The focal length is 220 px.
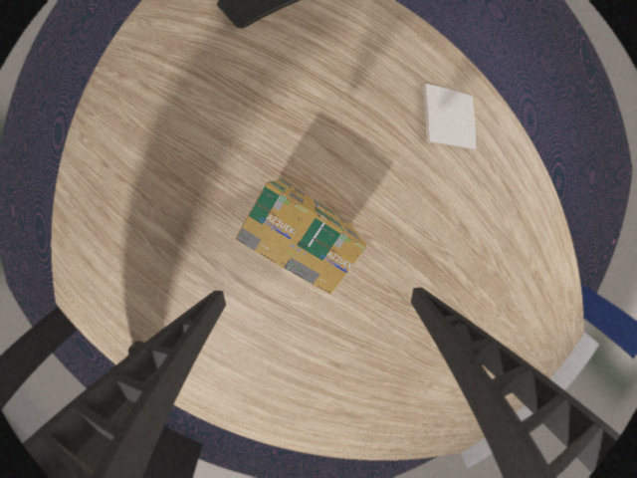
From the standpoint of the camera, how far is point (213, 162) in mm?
223

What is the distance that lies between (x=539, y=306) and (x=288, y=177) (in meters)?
0.594

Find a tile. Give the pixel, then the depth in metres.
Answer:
[449,118], 0.208 metres

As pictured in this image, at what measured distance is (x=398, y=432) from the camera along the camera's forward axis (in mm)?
417

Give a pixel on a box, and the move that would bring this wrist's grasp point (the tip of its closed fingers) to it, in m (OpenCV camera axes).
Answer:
(301, 235), offset (-0.013, -0.030, 0.070)

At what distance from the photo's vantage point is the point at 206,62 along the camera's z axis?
7.29 inches

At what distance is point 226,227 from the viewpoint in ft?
0.805

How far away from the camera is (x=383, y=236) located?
255 millimetres

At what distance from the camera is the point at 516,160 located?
0.754 feet

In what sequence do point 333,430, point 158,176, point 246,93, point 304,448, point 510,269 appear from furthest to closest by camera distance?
point 304,448
point 333,430
point 510,269
point 158,176
point 246,93

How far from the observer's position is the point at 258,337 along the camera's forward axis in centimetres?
29.2

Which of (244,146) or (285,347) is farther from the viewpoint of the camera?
(285,347)

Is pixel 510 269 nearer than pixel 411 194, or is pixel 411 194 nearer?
pixel 411 194

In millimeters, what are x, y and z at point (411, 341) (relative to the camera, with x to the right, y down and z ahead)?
(146, 161, 307)

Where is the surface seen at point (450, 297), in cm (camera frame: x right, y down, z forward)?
(19.7, 8.7, 28.7)

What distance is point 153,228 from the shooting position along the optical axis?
9.48 inches

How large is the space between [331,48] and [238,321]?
366mm

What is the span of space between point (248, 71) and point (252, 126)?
7.1cm

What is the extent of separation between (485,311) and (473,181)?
0.751 ft
